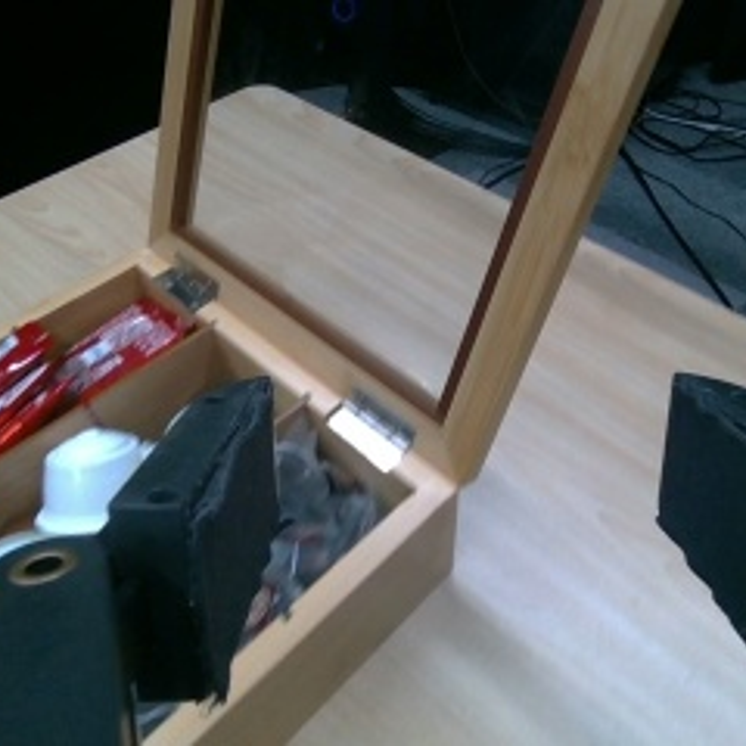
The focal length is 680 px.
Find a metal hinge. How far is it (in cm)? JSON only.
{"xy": [374, 430], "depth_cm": 28.8}
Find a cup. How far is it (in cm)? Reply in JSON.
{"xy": [91, 464], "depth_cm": 27.7}
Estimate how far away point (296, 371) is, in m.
0.309
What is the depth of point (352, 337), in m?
0.302
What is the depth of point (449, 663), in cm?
29.6
